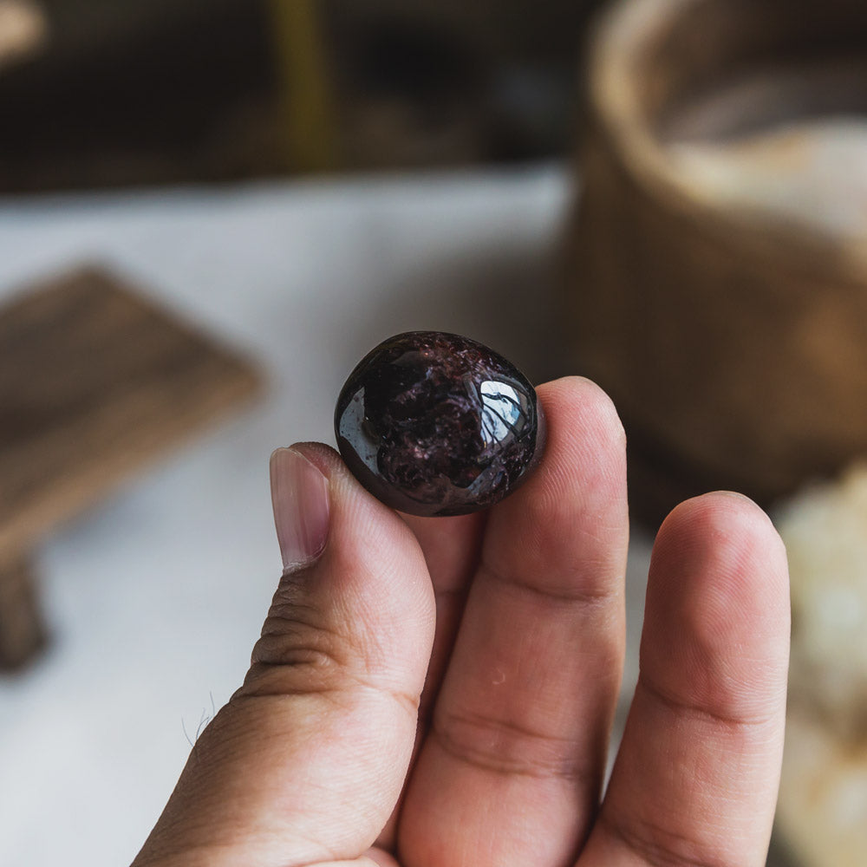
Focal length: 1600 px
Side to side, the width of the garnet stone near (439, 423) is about 2.5 cm.
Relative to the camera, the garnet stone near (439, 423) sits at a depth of 19.0 cm.
